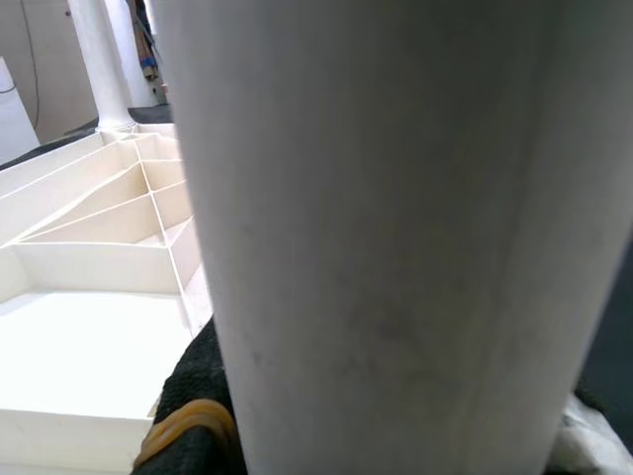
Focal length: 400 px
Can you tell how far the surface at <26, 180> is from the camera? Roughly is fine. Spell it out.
Thirty-four centimetres.
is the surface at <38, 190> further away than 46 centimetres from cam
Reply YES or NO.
NO.
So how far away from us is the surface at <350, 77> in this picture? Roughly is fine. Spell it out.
Four centimetres.
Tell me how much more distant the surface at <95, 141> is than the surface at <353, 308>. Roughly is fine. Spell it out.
Thirty-nine centimetres.
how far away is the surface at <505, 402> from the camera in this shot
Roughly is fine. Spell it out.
Six centimetres.
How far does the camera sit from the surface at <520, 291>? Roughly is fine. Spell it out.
Five centimetres.
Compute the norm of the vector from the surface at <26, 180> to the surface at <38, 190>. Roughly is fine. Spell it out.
Three centimetres.
